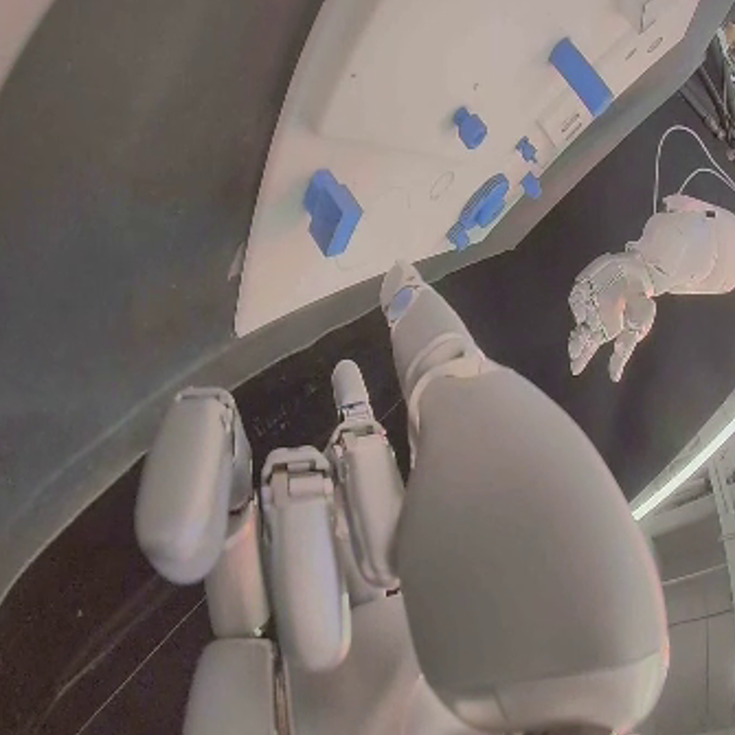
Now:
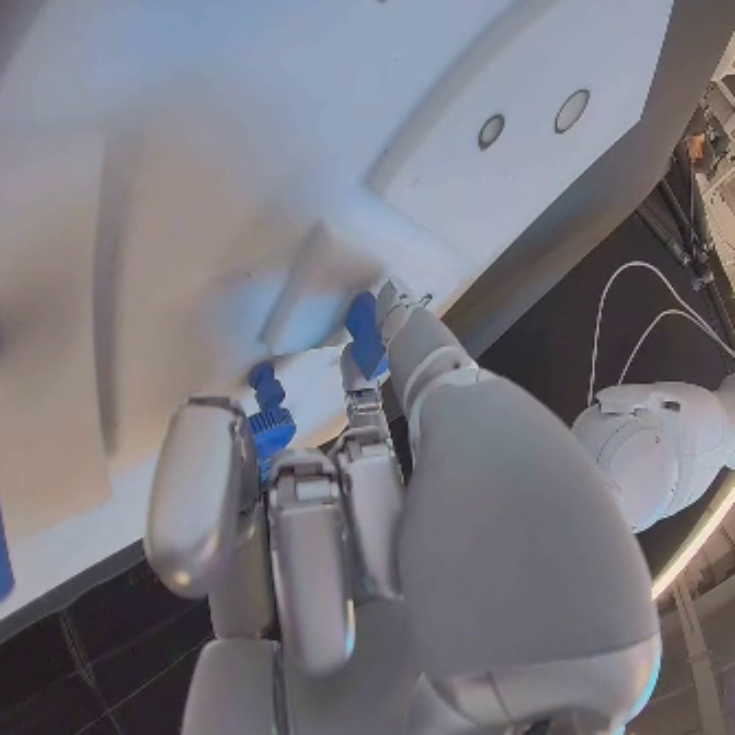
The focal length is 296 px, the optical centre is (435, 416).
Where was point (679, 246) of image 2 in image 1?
[715, 123]
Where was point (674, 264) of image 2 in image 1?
[711, 136]
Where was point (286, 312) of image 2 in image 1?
[555, 110]
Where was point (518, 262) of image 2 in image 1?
[606, 120]
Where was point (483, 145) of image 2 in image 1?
[625, 60]
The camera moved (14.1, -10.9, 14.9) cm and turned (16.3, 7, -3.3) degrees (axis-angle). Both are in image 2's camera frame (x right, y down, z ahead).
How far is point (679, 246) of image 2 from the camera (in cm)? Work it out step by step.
In image 1: (715, 123)
Lens distortion: too large to triangulate
Estimated depth ≈ 48.7 cm
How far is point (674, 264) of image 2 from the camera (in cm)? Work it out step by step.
In image 1: (711, 136)
Lens distortion: too large to triangulate
Estimated depth ≈ 50.8 cm
